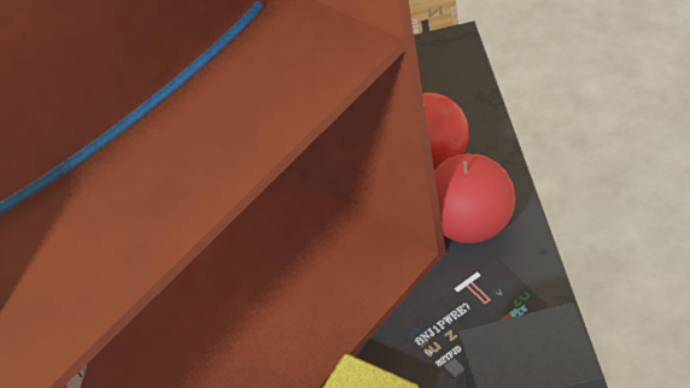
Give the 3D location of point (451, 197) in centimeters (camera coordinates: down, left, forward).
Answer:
(0.2, -7.3, 76.8)

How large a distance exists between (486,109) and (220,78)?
0.310m

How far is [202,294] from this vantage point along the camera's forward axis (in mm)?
805

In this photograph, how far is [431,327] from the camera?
0.767 m

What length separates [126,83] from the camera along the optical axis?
647 millimetres

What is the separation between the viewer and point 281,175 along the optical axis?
2.839 feet

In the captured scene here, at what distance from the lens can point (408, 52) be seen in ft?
2.105

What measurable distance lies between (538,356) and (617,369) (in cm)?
78.4

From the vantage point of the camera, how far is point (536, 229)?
2.644ft

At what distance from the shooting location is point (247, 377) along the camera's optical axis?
75.6 cm

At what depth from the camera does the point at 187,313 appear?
2.613ft

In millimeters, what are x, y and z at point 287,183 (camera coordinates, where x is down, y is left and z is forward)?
(-8, 44, 859)
